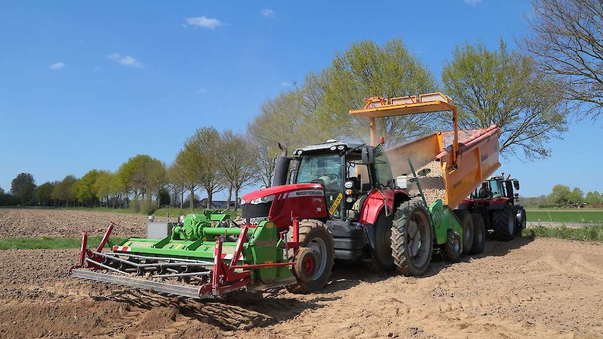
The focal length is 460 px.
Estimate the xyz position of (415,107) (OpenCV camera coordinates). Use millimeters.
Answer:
(2541, -1392, 10259)

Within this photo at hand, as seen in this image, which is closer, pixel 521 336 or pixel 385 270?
pixel 521 336

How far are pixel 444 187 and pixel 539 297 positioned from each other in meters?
4.13

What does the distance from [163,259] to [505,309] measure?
4561mm

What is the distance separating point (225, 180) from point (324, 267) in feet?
103

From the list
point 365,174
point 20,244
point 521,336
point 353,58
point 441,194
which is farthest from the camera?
point 353,58

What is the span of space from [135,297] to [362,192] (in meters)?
4.20

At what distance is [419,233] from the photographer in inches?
373

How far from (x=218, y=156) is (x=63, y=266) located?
2812 cm

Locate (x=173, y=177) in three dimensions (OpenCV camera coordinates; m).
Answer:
(-12.18, 0.74, 43.78)

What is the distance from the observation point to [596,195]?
244ft

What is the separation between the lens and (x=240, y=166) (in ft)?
119

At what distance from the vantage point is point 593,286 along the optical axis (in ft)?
25.8

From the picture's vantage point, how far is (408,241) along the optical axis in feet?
29.1

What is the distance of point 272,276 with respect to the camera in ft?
19.7

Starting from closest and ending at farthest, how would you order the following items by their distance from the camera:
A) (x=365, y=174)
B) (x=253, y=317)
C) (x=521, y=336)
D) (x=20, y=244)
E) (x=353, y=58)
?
(x=521, y=336) → (x=253, y=317) → (x=365, y=174) → (x=20, y=244) → (x=353, y=58)

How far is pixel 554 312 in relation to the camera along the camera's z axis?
5.82 metres

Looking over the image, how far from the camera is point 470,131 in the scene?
42.3 feet

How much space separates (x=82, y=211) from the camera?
68.2m

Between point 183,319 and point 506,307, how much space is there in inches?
166

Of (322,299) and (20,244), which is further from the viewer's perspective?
(20,244)

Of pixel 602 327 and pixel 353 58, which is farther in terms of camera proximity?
pixel 353 58

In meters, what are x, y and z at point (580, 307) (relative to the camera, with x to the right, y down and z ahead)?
(3.73, 1.84, 6.15)
